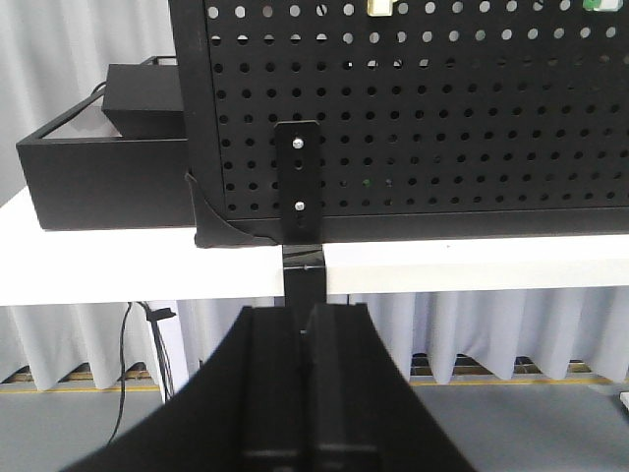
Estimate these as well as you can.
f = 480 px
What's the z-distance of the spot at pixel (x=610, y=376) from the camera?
135.3cm

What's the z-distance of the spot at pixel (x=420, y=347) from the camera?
136.0cm

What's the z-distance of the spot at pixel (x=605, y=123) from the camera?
32.6cm

